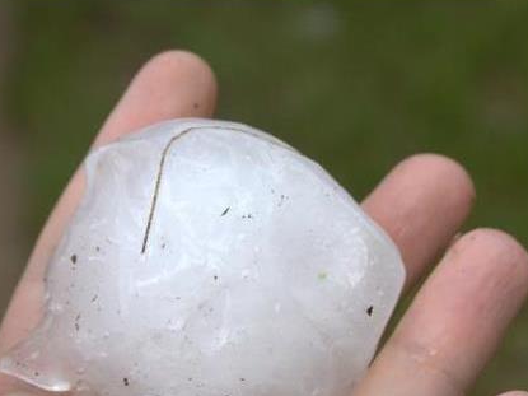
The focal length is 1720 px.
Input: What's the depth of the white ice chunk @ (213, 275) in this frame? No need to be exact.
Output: 28 centimeters
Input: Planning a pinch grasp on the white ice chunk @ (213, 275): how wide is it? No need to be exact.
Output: 6 centimeters
